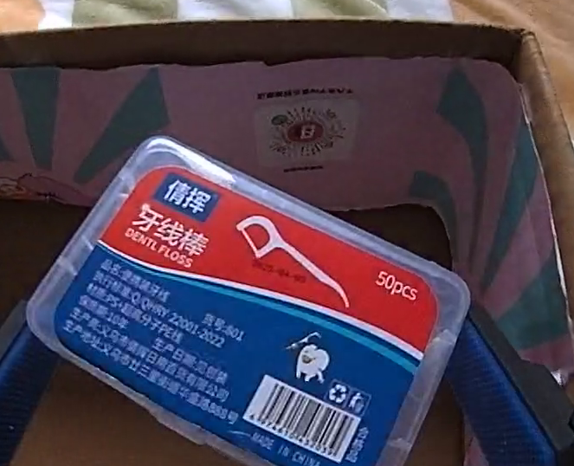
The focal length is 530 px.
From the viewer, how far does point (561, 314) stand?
0.10 metres

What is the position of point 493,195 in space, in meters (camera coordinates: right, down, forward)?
(0.061, -0.010, 0.148)

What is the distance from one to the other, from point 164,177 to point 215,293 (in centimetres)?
2.7

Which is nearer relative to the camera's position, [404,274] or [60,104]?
[404,274]

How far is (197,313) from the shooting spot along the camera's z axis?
0.312 feet

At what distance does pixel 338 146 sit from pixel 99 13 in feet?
0.69

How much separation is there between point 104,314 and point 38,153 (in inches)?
4.11

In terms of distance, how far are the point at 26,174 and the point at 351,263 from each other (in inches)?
5.67

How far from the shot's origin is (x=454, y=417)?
17.8 cm

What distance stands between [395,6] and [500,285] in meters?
0.22

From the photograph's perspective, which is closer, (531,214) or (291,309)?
(291,309)

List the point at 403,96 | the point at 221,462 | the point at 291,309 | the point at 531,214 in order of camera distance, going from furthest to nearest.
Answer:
the point at 221,462, the point at 403,96, the point at 531,214, the point at 291,309

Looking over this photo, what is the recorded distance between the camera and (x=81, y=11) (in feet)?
0.96

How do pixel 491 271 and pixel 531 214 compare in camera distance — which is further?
pixel 491 271

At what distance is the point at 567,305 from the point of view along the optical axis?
101 millimetres

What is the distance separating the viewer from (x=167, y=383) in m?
0.09

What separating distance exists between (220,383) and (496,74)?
103 mm

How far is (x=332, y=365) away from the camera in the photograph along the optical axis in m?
0.09

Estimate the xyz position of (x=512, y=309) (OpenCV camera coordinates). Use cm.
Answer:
(6.0, 2.2, 13.2)

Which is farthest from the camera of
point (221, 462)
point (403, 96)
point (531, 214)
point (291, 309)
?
point (221, 462)

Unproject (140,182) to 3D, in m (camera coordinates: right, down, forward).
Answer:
(-0.030, -0.010, 0.105)

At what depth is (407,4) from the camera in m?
0.30

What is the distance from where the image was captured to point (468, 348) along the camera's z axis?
101 mm
